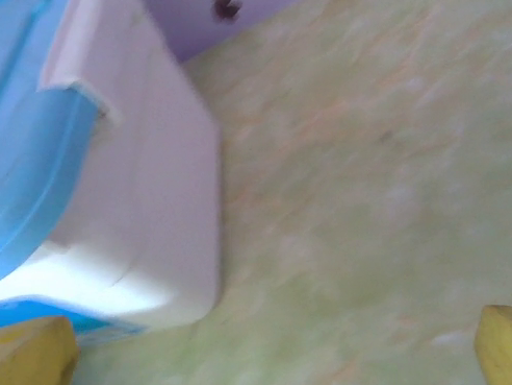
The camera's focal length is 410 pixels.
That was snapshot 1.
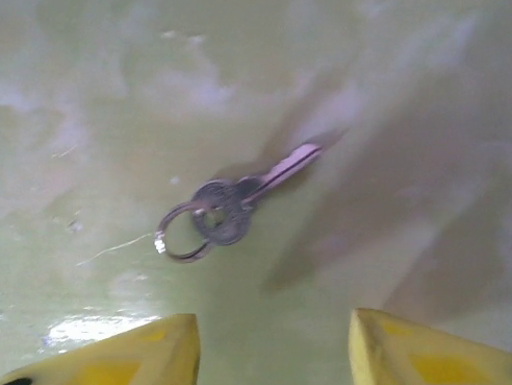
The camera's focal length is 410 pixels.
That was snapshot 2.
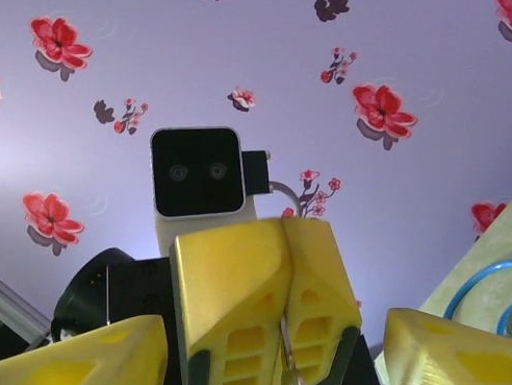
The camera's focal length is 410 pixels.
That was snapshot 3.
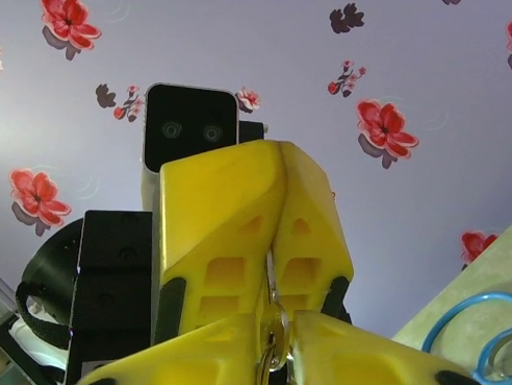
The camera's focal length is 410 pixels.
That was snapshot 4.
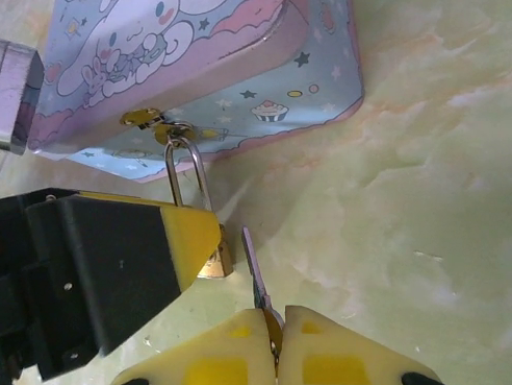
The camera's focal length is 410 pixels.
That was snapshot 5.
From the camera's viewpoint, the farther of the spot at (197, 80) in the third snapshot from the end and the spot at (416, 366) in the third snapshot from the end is the spot at (197, 80) in the third snapshot from the end.
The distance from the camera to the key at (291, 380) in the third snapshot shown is 4.6 inches.
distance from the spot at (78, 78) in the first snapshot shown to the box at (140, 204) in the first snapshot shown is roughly 2.9 inches
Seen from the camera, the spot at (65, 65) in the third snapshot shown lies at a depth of 26.9 inches.
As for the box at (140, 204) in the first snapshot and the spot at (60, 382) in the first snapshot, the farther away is the box at (140, 204) in the first snapshot.
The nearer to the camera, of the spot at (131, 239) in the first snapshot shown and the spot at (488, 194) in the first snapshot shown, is the spot at (131, 239) in the first snapshot shown.
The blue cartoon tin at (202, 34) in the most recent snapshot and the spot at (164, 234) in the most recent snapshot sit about 3.1 inches from each other.
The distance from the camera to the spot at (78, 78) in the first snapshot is 6.6 inches.
